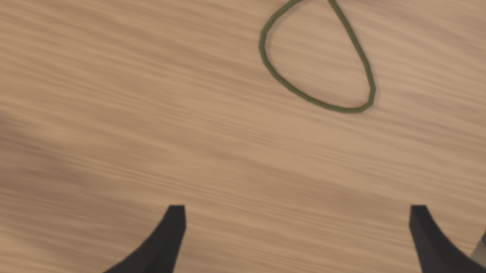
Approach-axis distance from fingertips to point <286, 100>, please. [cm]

Approximately 17.6 cm.

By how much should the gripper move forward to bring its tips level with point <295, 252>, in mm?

181 mm ahead.

